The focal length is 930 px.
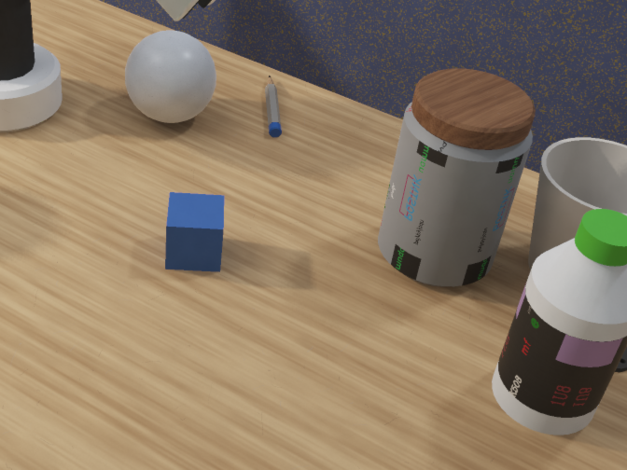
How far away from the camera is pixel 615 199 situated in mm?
637

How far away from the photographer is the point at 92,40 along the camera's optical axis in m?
0.814

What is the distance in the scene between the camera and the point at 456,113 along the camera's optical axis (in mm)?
544

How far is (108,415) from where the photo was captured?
497 millimetres

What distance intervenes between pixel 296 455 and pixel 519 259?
0.237 m

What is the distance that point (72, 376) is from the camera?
51.5 centimetres

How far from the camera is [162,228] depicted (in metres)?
0.625

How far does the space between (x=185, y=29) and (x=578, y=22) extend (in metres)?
0.537

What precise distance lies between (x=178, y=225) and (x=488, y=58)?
1.974 ft

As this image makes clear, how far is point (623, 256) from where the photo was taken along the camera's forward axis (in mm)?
465

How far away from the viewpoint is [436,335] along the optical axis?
0.577 m

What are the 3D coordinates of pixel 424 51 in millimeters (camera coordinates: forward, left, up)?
(1104, -130, 217)

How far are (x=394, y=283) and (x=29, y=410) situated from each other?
244 millimetres

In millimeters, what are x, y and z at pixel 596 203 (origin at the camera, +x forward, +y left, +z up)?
(645, -194, 21)

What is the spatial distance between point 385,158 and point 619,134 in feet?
1.387

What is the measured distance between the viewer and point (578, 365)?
49.1 centimetres

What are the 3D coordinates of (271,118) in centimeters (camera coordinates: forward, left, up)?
(73.1, 3.3, 9.1)
